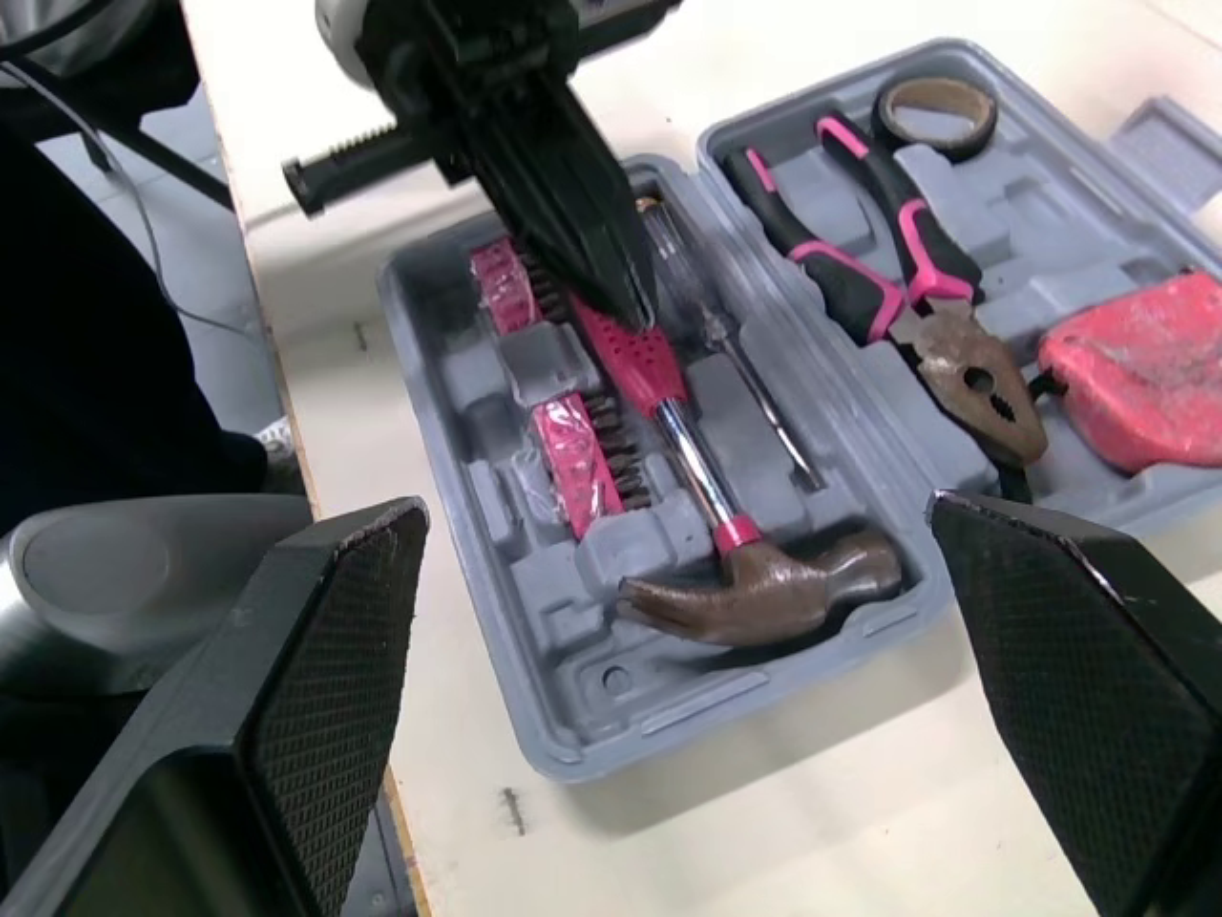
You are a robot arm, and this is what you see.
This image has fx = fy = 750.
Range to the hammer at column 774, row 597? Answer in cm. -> 19.2cm or so.
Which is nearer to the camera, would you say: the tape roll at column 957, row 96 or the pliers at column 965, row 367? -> The nearer one is the pliers.
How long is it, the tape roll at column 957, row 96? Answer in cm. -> Somewhere around 4.5cm.
